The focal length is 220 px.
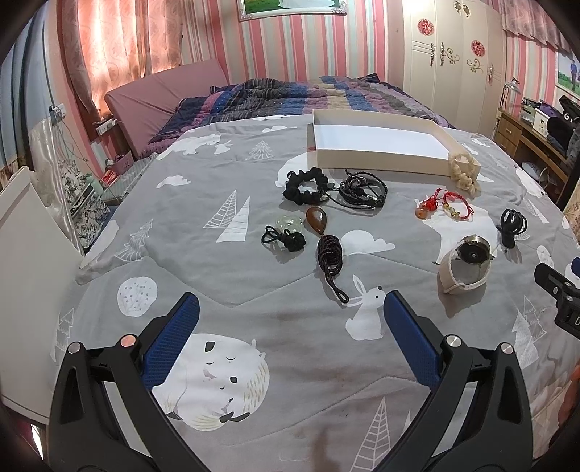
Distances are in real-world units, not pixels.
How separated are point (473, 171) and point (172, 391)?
518mm

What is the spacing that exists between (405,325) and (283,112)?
139.8 cm

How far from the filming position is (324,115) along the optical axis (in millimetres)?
486

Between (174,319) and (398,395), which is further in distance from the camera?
(398,395)

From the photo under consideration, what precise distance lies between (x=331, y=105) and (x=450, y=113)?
6.165 ft

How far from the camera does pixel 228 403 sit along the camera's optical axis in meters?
0.134

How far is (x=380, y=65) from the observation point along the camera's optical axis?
7.112 feet

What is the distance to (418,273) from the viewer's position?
0.203 metres

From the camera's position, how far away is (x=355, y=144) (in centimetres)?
40.7

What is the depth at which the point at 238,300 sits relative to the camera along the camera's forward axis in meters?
0.200

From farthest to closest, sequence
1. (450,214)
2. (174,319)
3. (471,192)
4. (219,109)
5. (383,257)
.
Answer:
(219,109)
(471,192)
(450,214)
(383,257)
(174,319)

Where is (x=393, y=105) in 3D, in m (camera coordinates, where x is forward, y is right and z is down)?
(1.297, 0.741, -0.904)

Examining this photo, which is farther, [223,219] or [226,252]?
[223,219]

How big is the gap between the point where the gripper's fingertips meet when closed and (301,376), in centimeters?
8.0

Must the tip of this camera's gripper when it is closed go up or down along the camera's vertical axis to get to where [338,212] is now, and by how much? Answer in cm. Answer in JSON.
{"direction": "up", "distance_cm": 5.9}

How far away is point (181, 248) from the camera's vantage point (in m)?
0.249

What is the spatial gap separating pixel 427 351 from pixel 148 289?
25.7 centimetres

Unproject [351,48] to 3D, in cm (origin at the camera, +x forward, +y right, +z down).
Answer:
(205.2, 77.8, -231.8)

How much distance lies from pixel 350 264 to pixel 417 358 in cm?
15.6

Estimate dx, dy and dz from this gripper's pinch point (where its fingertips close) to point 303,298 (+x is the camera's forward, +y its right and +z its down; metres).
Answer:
(0.068, 0.013, 0.026)

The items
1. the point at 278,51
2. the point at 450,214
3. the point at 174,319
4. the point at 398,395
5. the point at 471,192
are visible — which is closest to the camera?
the point at 174,319

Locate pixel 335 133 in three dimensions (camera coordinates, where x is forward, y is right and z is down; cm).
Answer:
(45.1, 10.0, -21.5)

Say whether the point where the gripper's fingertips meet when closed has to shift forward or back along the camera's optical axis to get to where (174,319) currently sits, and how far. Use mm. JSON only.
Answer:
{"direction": "back", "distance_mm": 48}

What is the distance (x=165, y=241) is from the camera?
25.8cm

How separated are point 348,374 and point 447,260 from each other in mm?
146

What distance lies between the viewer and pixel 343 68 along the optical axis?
2.281m
